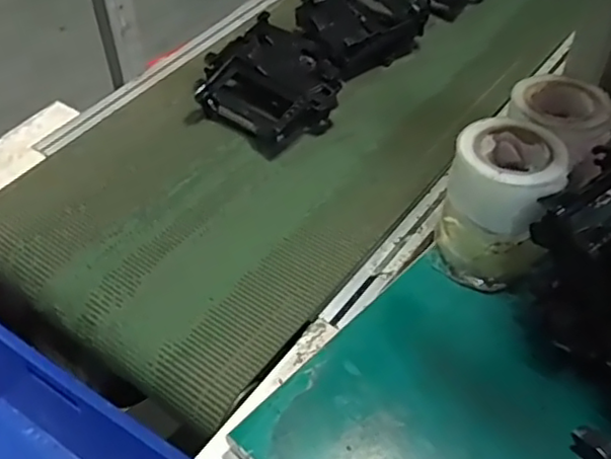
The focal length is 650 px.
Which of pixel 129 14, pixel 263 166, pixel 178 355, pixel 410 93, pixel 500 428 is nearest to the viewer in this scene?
pixel 500 428

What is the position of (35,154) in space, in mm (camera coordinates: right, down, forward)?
(-407, -113, 989)

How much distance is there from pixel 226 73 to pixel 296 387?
1.737 ft

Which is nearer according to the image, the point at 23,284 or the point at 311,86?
the point at 23,284

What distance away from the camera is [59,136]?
1027mm

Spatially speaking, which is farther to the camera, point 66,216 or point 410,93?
point 410,93

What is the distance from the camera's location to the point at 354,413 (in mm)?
664

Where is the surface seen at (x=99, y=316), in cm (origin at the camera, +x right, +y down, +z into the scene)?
(-24.7, 10.5, 78.6)

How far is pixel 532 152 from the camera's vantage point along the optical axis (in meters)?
0.730

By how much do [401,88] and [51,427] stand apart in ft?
2.863

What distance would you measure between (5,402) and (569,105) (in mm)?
1074

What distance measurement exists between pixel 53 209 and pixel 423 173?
0.515 meters

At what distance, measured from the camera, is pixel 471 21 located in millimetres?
1163

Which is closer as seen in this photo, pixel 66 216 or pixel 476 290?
pixel 476 290

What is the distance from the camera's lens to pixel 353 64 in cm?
103.1

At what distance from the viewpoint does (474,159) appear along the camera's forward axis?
27.17 inches

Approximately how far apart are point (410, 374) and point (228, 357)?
0.670 ft

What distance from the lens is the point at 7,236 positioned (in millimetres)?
879

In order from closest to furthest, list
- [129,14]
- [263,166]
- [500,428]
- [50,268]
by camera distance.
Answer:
[500,428], [50,268], [263,166], [129,14]

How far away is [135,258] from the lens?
2.737 ft

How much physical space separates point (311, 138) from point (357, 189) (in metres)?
0.124

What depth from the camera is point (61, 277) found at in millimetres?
835

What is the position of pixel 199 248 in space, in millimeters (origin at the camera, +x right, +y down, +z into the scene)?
(-140, 25, 865)
